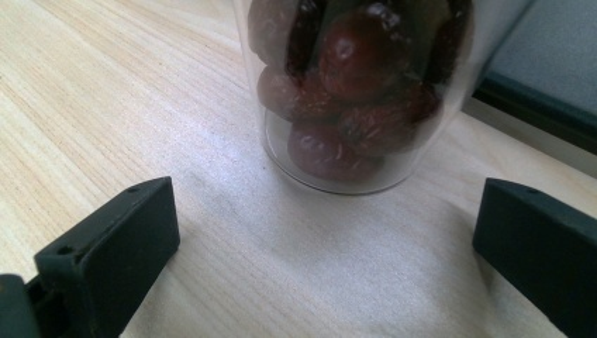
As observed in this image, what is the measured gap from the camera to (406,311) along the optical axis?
87mm

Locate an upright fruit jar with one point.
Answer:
(356,90)

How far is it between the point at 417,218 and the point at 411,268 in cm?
1.6

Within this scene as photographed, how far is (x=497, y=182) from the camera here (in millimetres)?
78

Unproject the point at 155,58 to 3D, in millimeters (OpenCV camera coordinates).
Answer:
(-62, -48, 133)

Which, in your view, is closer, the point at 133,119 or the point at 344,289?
the point at 344,289

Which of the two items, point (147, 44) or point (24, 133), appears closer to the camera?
point (24, 133)

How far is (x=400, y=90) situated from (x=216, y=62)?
0.095 metres

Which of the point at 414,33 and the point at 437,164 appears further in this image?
the point at 437,164

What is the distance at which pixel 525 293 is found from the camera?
69 mm

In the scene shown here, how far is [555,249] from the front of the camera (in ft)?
0.203

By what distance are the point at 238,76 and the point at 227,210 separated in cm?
5.9

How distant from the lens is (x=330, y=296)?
89mm

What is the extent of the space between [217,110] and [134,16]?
0.074 m

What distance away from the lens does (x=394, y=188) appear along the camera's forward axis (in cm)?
10.5

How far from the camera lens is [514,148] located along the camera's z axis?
0.367 ft

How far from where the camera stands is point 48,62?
132mm

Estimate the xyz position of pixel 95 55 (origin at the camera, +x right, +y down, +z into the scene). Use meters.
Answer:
(-0.090, -0.050, 0.134)
